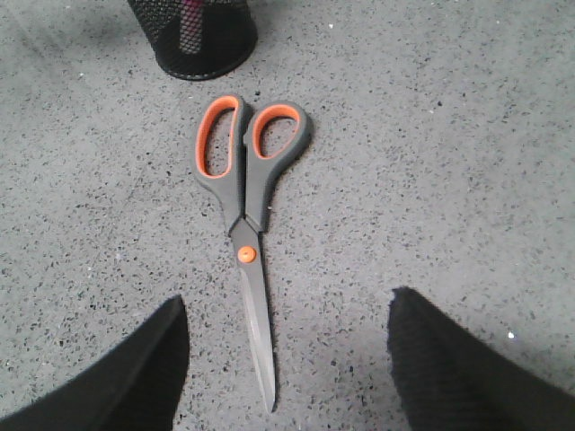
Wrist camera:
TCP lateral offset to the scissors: 2.8 centimetres left
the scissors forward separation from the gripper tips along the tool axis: 15.8 centimetres
